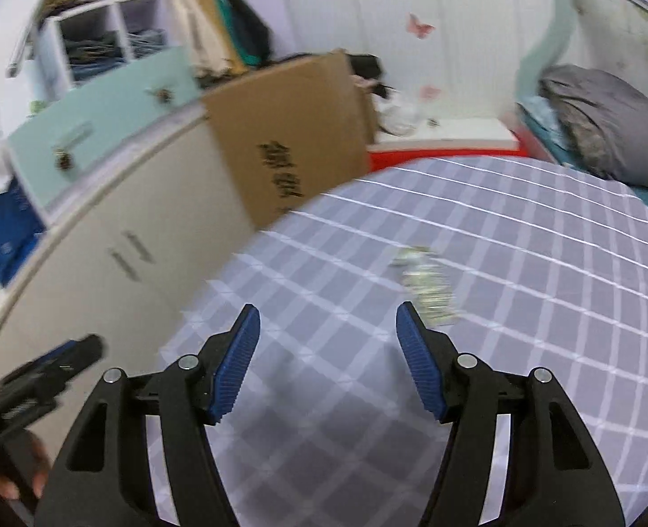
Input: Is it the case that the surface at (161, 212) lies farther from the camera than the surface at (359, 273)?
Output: Yes.
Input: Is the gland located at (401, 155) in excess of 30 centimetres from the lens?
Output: No gland in this image.
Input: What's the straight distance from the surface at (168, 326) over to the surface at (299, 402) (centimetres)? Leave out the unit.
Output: 77.8
